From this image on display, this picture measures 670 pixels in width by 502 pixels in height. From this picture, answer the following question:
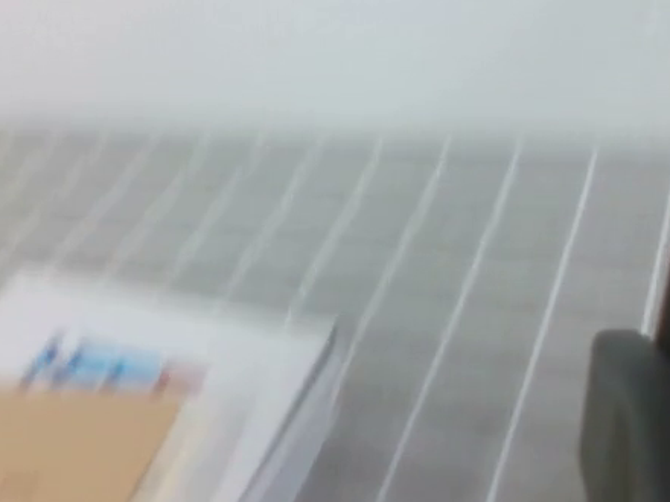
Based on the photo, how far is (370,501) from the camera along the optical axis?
1.455 ft

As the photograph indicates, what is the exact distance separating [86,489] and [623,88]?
41.5 cm

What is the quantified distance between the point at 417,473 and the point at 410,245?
189mm

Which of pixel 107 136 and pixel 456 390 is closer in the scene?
pixel 456 390

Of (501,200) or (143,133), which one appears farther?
(143,133)

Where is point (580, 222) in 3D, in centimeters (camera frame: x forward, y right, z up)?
(58.4, 15.5, 1.8)

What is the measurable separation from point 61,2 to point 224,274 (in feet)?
0.926

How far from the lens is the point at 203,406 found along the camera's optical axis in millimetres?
439

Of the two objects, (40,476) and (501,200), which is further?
(501,200)

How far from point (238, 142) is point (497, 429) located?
1.237 feet

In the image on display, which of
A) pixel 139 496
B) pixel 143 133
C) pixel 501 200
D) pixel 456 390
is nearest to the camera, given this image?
pixel 139 496

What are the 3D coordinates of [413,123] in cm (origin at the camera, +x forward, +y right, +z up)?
(69.2, 5.9, 9.6)

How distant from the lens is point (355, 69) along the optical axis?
0.673 meters

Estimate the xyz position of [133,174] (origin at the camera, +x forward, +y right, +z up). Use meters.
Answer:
(0.749, -0.165, 0.063)

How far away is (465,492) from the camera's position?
1.434 feet

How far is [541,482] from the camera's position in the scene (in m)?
0.432

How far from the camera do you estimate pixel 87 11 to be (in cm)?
73.2

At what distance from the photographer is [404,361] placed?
516mm

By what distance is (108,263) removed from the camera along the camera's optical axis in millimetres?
661

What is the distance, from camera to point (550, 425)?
1.505ft

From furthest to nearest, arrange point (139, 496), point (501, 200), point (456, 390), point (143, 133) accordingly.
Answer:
1. point (143, 133)
2. point (501, 200)
3. point (456, 390)
4. point (139, 496)

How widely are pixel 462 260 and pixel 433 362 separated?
92 mm

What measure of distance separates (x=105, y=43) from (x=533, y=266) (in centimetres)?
40.4
